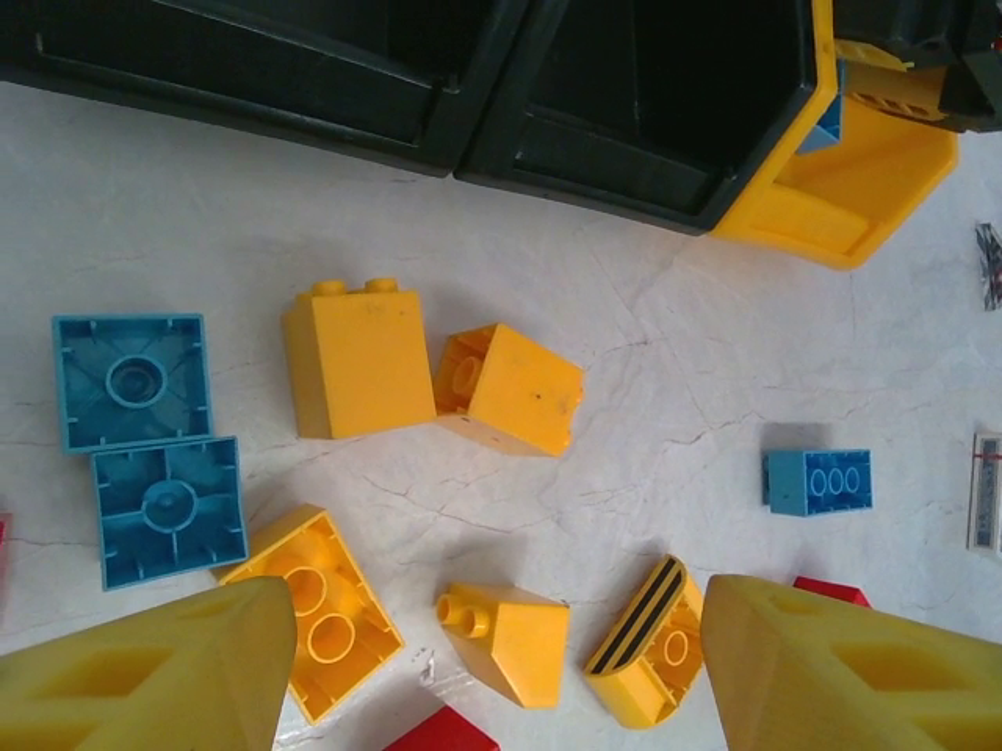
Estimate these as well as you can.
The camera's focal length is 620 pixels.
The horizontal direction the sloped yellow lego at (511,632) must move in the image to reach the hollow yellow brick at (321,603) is left.
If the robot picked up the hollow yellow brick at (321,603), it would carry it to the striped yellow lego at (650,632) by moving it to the right in the frame.
